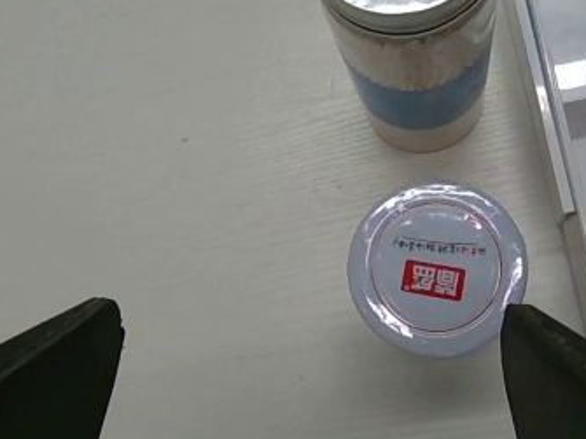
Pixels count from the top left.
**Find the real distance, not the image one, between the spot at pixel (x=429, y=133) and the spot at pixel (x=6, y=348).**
Just about 22.4 cm.

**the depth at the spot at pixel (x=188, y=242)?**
Around 35.5 cm.

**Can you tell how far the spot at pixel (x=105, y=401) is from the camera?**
Roughly 14.7 cm.

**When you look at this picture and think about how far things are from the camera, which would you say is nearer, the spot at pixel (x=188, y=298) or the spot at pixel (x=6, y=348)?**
Looks like the spot at pixel (x=6, y=348).

